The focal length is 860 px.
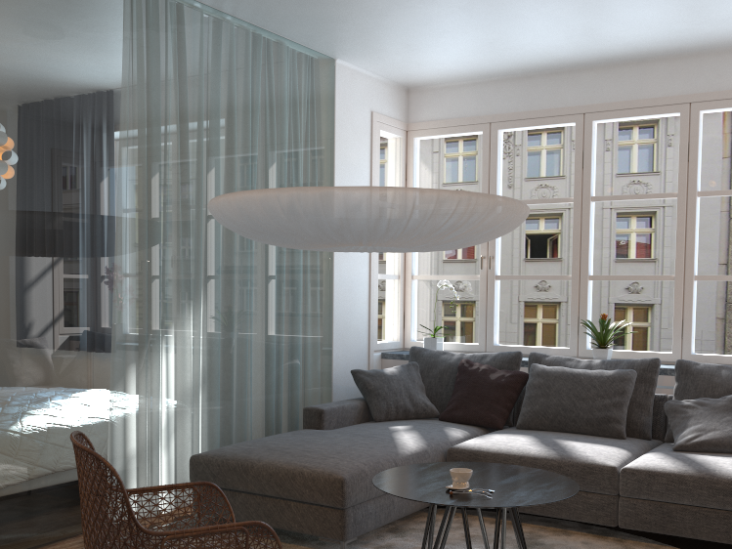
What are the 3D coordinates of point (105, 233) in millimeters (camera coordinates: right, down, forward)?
(-1252, -191, 4212)

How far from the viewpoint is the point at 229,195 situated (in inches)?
141

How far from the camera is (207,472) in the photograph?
431 centimetres

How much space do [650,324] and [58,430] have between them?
2321 inches

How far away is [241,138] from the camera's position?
5060mm

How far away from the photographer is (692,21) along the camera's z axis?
4.94 meters

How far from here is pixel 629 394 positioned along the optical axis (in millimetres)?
4922

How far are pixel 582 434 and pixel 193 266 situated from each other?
241 centimetres

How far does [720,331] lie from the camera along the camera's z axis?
5600 centimetres

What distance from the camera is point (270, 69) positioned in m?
5.29

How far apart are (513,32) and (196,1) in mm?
1827

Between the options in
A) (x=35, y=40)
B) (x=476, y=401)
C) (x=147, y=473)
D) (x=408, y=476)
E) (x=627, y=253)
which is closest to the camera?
(x=408, y=476)

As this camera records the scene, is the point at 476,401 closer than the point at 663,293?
Yes

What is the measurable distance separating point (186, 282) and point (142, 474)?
1.03 m

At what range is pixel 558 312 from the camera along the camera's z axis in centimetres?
6313

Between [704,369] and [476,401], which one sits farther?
[476,401]

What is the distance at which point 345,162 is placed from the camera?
234 inches

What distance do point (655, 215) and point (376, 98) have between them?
56820 millimetres

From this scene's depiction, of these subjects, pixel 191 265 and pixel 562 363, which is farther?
pixel 562 363

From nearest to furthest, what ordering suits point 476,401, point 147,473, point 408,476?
point 408,476, point 147,473, point 476,401

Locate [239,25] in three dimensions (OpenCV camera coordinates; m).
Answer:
(-0.71, -1.40, 5.06)

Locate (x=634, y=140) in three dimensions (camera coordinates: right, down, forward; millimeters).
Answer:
(18698, -9291, 60697)

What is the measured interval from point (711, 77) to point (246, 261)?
310 centimetres
